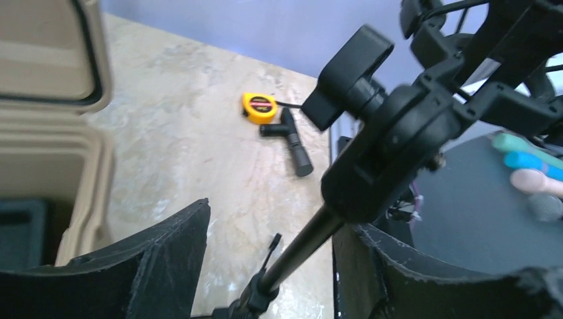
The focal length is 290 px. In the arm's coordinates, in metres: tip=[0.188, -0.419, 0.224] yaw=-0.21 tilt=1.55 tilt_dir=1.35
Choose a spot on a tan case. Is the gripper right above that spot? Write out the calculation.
Tan case: pixel (55, 76)
Spot straight below the gripper: (227, 308)
Error right in the image: about -0.139 m
Error up in the image: about 0.078 m
Image right, in the arm's axes = (cos(yaw), sin(yaw)) = (cos(-0.21), sin(-0.21)) = (0.978, -0.208)
Image up, in the arm's axes = (-sin(yaw), cos(yaw)) = (0.208, 0.978)
Move = error right * image right + error up * image up = -0.139 * (0.978, -0.208) + 0.078 * (0.208, 0.978) = (-0.120, 0.105) m
Target = tip + move = (0.188, -0.419) + (-0.120, 0.105) = (0.068, -0.314) m
Distance to move = sqrt((-0.120)^2 + 0.105^2) = 0.159 m
Lined up (within 0.02 m)? 0.159 >= 0.02, so no
